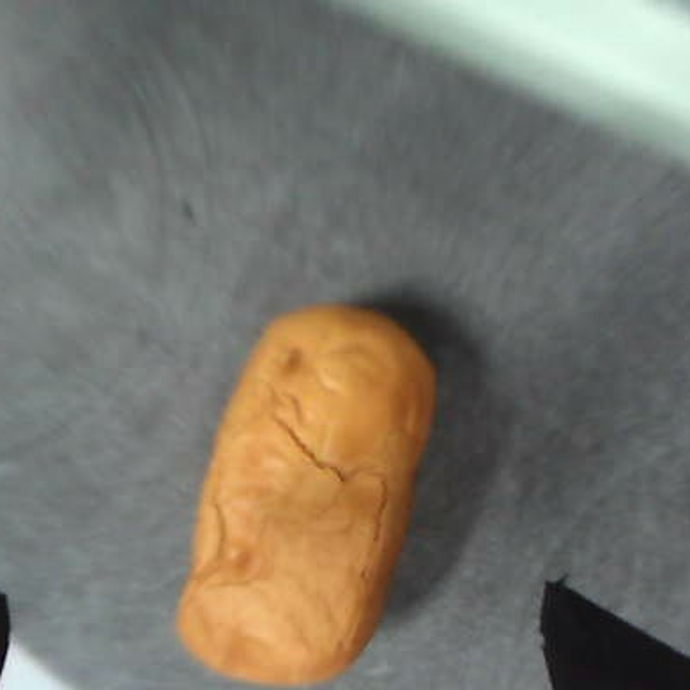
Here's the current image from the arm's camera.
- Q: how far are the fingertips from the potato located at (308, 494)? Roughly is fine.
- Around 5 cm to the potato located at (308, 494).
